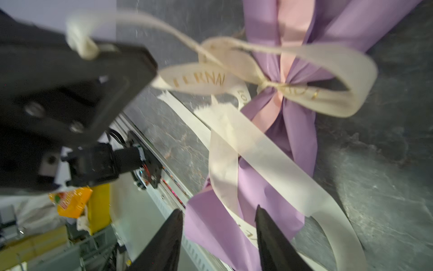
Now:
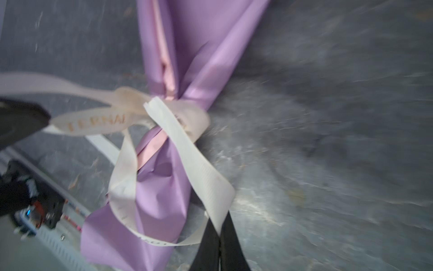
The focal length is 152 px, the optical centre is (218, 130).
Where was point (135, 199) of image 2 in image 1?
[238, 186]
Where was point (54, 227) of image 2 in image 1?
[156, 187]
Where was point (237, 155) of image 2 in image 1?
[393, 142]
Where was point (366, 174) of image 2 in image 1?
out of view
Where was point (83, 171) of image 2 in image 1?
[174, 144]
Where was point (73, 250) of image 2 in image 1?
[171, 209]
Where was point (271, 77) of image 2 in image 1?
out of view
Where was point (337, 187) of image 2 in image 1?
out of view
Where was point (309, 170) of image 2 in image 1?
out of view
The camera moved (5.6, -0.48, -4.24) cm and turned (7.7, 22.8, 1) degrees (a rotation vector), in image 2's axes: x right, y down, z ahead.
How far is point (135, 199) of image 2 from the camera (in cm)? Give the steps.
Same point in image 1: (238, 186)
Lens distortion: small
Without the rotation = (238, 186) rotated by (-7.7, -22.8, -1) degrees = (177, 213)
Parallax in x = 177 - 135 = 42 px
Pixels from centre = 177 - 218 = -41 px
Depth = (focal length * move right - pixels from centre * move ahead) / parallax = (152 * 5.6 - (-41) * (-4.24)) / 42 = (851.2 - 173.84) / 42 = 677.36 / 42 = 16.1 cm
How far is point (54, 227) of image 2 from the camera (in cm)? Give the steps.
Same point in image 1: (156, 187)
Lens distortion: small, but non-square pixels can throw off triangulation
Depth by eye: about 31.6 cm
